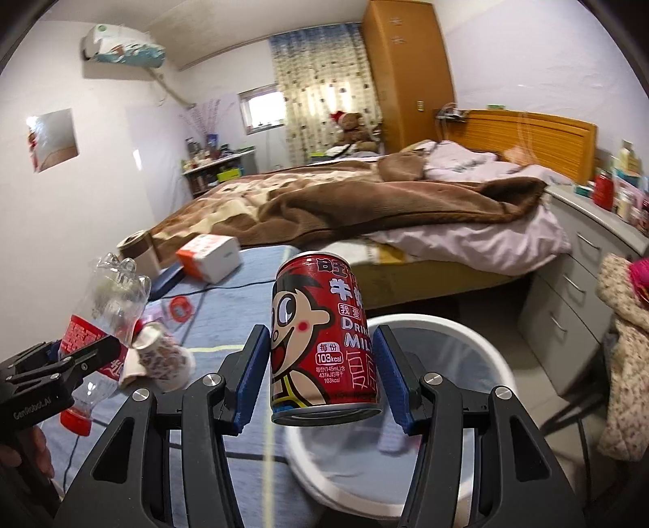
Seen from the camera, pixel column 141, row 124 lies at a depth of 1.5 m.
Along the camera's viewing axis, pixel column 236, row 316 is 0.4 m out.
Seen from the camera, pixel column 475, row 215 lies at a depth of 0.6 m.
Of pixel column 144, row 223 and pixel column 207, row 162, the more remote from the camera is pixel column 207, row 162.
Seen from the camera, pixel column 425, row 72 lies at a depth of 1.4 m.
